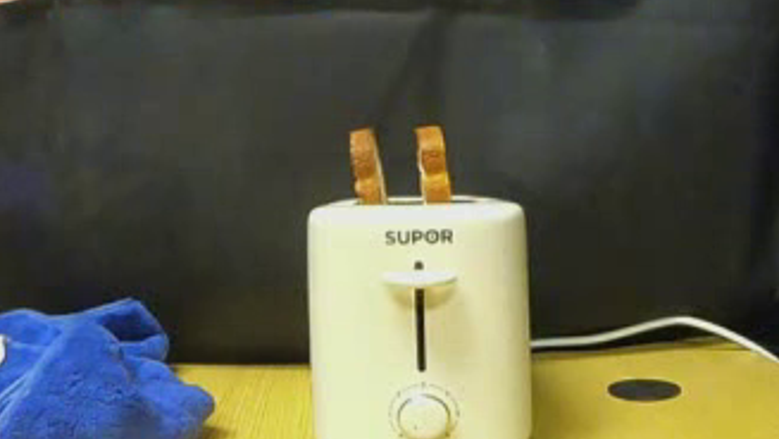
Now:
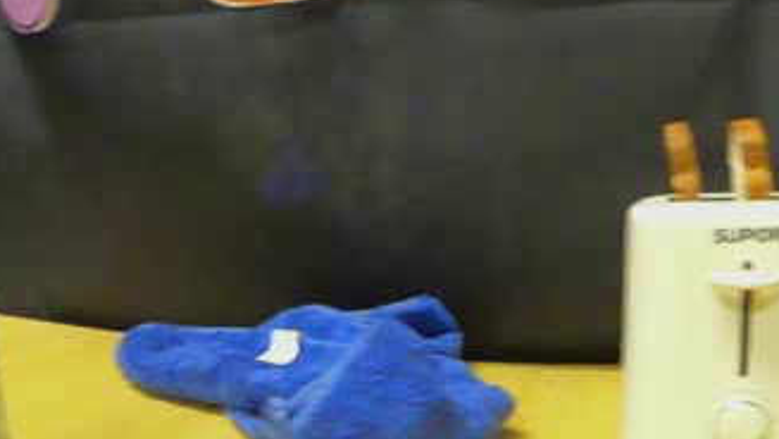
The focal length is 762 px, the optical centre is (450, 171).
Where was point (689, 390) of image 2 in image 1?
[373, 385]
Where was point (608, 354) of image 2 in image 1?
[296, 353]
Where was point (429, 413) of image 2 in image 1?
[126, 412]
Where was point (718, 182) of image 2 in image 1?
[404, 187]
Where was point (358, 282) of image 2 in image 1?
[68, 285]
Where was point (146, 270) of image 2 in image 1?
out of view
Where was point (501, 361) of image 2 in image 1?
[203, 362]
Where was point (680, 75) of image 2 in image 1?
[374, 83]
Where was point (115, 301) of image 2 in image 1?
out of view
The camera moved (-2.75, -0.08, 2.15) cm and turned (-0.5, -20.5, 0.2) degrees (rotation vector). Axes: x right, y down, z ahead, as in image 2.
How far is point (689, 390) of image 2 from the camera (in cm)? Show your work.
Same point in image 1: (373, 385)
Lens distortion: too large to triangulate
Estimated depth ≈ 39.5 cm
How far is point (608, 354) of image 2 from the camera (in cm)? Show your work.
Same point in image 1: (296, 353)
Lens distortion: too large to triangulate
Estimated depth ≈ 67.0 cm
